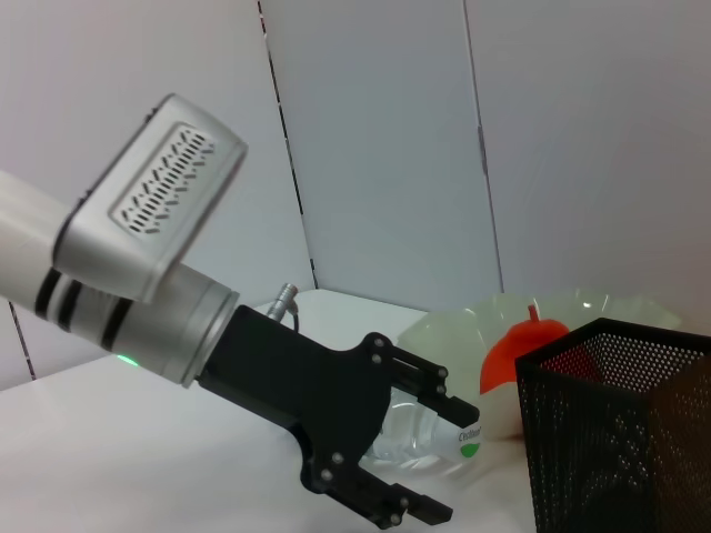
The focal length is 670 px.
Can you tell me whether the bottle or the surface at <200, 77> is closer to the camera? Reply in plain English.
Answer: Looking at the bottle and the surface at <200, 77>, the camera sits closer to the bottle.
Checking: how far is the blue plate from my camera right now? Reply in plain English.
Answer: There isn't a blue plate in this view.
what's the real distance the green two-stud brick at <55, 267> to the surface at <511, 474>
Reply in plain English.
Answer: I'd need a view that shows the green two-stud brick, and this one doesn't.
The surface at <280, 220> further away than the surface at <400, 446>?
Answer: Yes.
